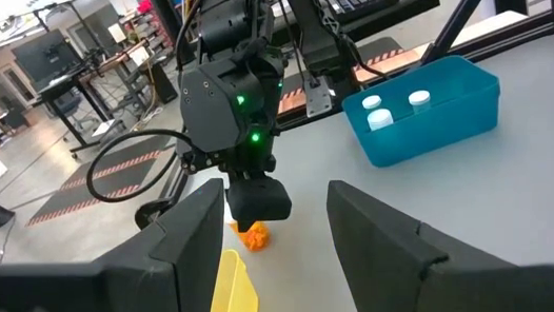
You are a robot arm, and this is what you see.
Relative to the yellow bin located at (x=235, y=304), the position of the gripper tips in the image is higher.
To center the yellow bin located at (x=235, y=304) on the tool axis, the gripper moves 2 centimeters to the left and 23 centimeters down.
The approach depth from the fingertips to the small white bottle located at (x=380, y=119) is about 36 centimeters.
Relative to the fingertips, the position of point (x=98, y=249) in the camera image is lower.
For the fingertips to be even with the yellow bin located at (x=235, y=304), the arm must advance 17 centimeters.
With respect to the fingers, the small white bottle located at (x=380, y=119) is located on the right.
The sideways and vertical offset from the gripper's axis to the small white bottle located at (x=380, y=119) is 18 centimeters to the right and 9 centimeters down.
